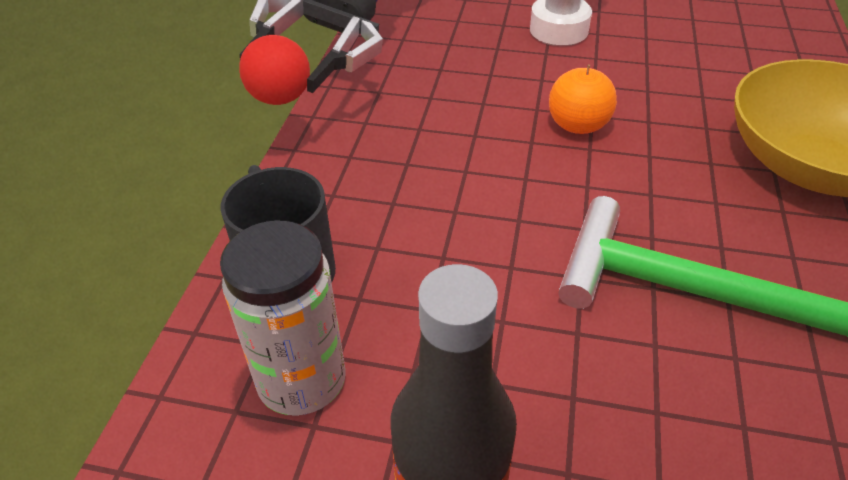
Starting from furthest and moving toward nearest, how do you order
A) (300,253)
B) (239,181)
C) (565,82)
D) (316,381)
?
(565,82) → (239,181) → (316,381) → (300,253)

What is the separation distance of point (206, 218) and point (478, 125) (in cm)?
102.9

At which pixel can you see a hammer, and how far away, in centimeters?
(684, 276), 54.5 centimeters

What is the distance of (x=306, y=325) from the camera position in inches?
16.45

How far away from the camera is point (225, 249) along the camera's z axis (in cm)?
41.3

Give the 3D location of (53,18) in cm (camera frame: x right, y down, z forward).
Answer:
(-121.2, -72.5, 226.0)

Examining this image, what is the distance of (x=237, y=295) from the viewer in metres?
0.400

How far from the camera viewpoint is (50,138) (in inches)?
71.09

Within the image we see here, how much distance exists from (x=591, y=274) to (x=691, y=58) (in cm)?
40.2

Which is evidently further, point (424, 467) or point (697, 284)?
point (697, 284)

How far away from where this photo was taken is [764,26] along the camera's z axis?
861 millimetres

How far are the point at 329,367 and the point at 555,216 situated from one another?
0.874 ft

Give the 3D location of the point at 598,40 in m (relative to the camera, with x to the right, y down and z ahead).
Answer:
(0.212, -0.243, 0.841)

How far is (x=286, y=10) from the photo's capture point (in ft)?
2.261

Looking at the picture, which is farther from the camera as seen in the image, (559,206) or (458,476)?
(559,206)

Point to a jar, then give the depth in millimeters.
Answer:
(284, 315), 403 millimeters

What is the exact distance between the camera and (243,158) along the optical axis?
1.738 meters

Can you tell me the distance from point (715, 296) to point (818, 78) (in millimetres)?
316

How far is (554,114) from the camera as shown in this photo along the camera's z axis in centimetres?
69.3
